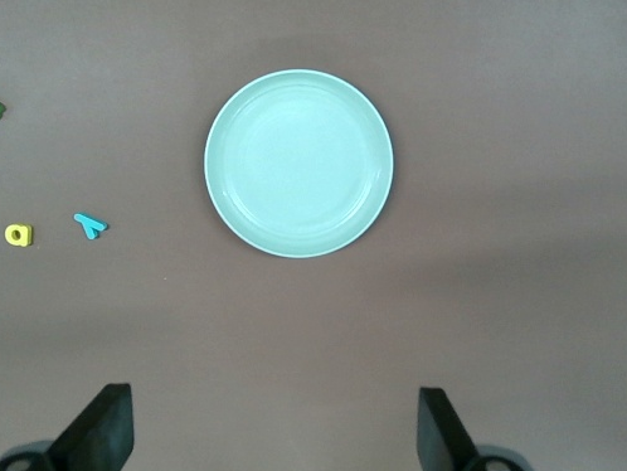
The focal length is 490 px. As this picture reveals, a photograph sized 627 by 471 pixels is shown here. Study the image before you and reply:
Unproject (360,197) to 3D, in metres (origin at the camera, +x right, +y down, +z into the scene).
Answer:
(0.052, -0.042, 0.535)

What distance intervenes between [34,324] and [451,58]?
1.847 ft

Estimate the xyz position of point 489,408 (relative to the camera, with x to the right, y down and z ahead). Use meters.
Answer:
(0.219, 0.216, 0.611)

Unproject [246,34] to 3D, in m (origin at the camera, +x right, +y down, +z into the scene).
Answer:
(-0.070, -0.209, 0.500)

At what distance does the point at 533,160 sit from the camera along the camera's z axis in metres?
0.54

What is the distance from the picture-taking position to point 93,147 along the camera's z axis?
20.70 inches

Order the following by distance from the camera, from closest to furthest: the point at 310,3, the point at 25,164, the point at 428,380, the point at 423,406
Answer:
the point at 423,406, the point at 310,3, the point at 25,164, the point at 428,380

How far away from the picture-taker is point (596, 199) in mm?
548

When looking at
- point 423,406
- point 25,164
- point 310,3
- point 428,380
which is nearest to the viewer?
point 423,406

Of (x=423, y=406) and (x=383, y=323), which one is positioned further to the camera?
(x=383, y=323)

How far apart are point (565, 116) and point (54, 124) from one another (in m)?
0.56

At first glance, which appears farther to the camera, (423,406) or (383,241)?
(383,241)

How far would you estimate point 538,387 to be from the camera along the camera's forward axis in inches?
23.79

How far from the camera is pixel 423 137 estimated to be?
0.53 meters

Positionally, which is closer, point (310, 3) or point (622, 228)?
point (310, 3)

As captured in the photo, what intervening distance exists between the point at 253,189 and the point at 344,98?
137mm

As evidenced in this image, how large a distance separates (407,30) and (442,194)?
0.18 m

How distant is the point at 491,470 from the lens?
0.10m

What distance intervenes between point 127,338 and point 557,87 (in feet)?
1.85

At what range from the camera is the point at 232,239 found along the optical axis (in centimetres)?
55.3

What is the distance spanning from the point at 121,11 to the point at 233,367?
41.5 centimetres

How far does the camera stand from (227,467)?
2.060 ft

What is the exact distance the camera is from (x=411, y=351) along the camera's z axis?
0.59m
